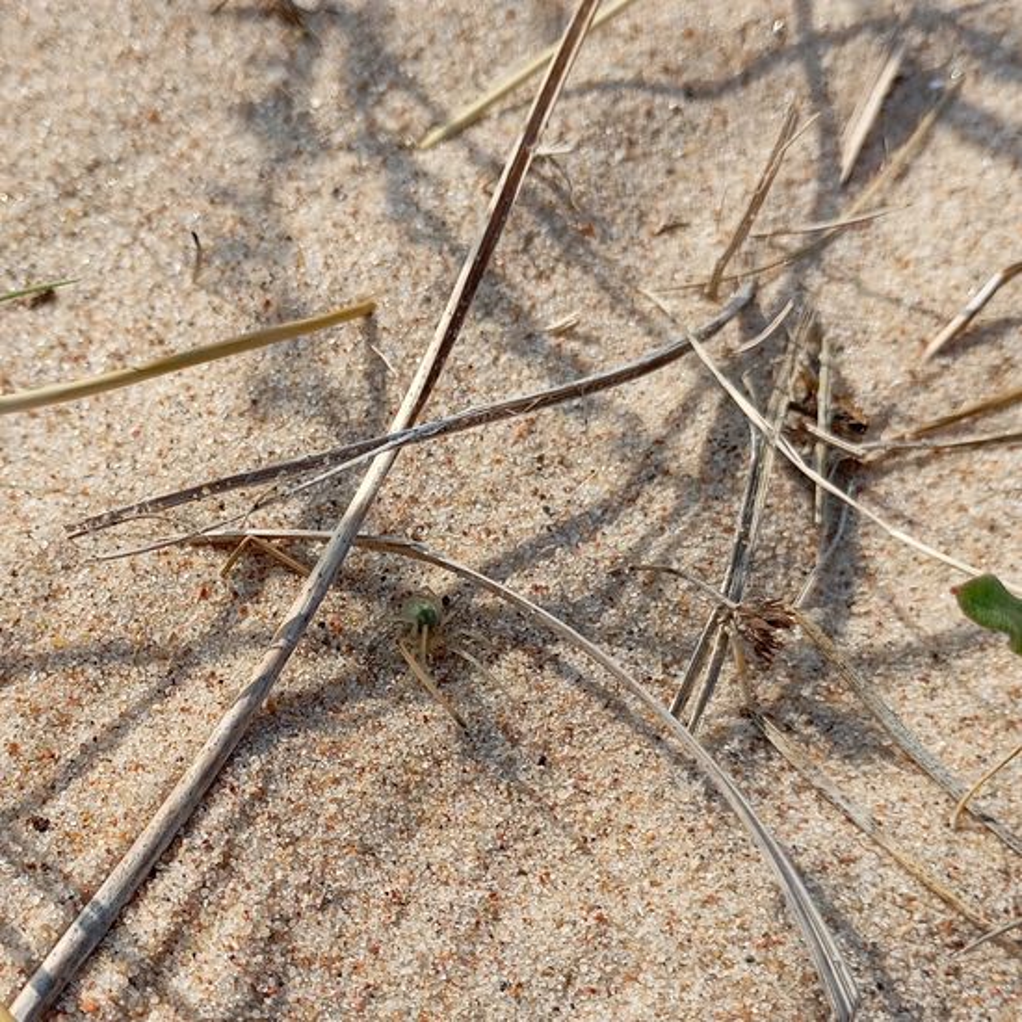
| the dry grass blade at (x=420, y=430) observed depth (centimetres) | 21.8 |
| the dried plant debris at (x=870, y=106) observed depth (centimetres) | 25.2 |
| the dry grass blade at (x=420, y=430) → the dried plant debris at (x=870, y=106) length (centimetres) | 9.0 |
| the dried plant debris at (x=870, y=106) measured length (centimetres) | 2.3 |
